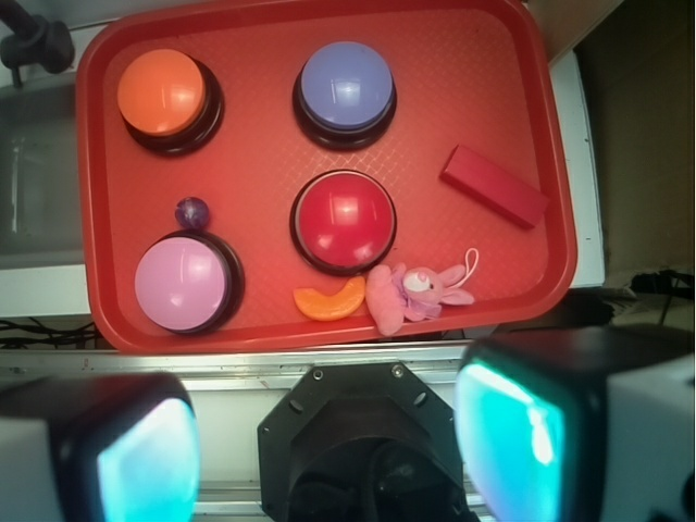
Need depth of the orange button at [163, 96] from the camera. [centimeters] 26.1 centimeters
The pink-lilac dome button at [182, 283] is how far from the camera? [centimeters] 26.1 centimeters
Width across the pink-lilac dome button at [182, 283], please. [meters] 0.079 meters
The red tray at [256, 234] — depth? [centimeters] 29.7 centimeters
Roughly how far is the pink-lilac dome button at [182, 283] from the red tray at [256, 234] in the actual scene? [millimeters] 71 millimeters
